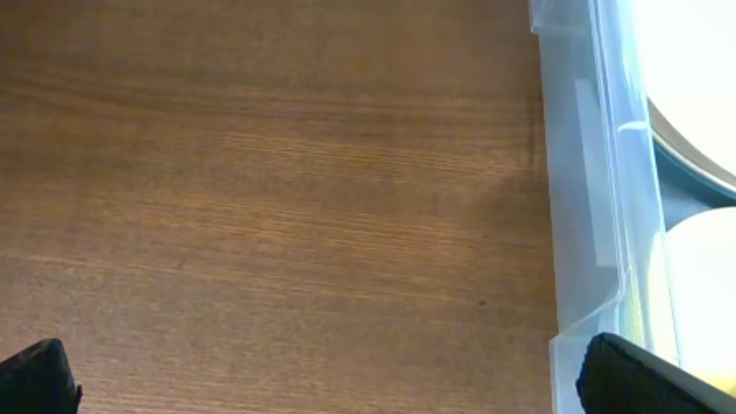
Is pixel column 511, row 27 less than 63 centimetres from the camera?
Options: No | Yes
Yes

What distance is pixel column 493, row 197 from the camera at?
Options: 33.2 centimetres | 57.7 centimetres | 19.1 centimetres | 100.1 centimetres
33.2 centimetres

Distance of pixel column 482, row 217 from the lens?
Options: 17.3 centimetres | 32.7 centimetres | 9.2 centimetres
32.7 centimetres

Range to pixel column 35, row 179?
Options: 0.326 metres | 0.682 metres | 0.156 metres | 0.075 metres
0.326 metres

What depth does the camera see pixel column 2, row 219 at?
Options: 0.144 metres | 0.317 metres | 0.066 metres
0.317 metres

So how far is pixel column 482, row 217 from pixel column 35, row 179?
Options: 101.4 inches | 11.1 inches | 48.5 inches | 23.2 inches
11.1 inches

